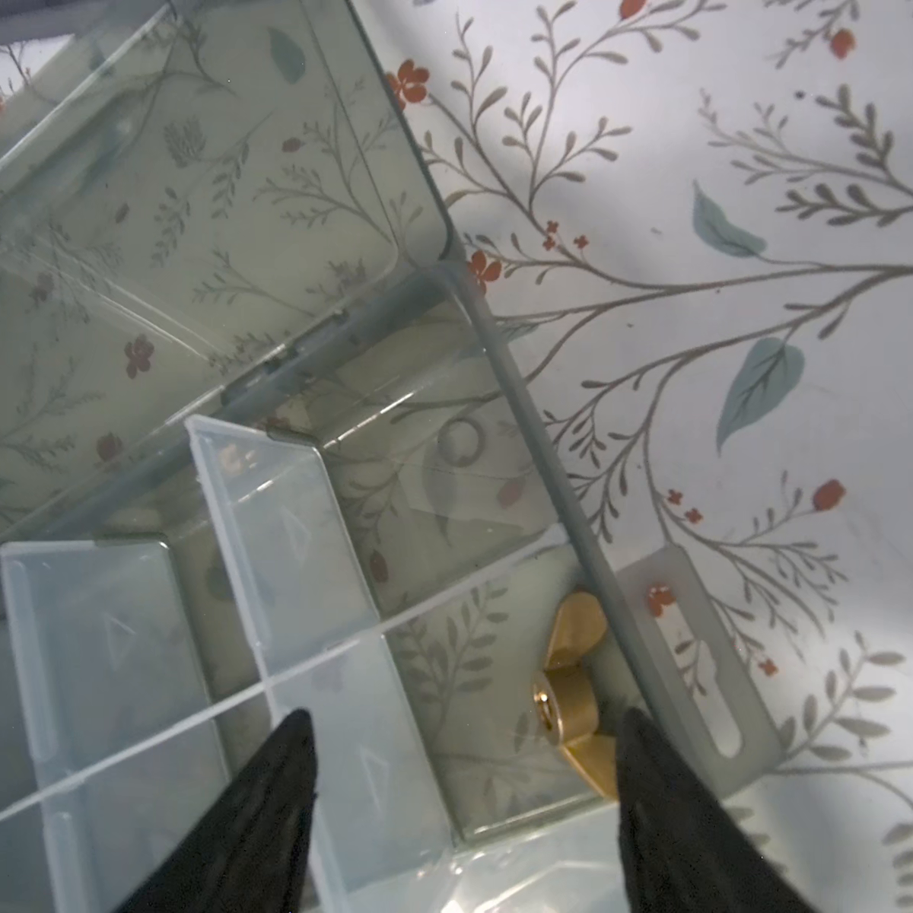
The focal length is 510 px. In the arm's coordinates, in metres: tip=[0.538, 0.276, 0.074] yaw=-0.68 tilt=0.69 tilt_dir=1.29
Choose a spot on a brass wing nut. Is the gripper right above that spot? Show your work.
Brass wing nut: at (565, 695)
Where the gripper would land: (532, 670)
Offset right in the image ≈ 0.011 m
Offset up in the image ≈ -0.003 m
Image right, in the arm's axes = (cos(yaw), sin(yaw)) = (cos(-0.68), sin(-0.68)) = (0.778, -0.629)
Image up, in the arm's axes = (-sin(yaw), cos(yaw)) = (0.629, 0.778)
Move = offset right · image right + offset up · image up = 0.011 · (0.778, -0.629) + (-0.003) · (0.629, 0.778) = (0.007, -0.009) m
Goal = tip + move = (0.538, 0.276) + (0.007, -0.009) = (0.545, 0.267) m
Distance to move = √(0.007² + (-0.009)²) = 0.011 m
Lined up (within 0.02 m)? 0.011 < 0.02, so yes
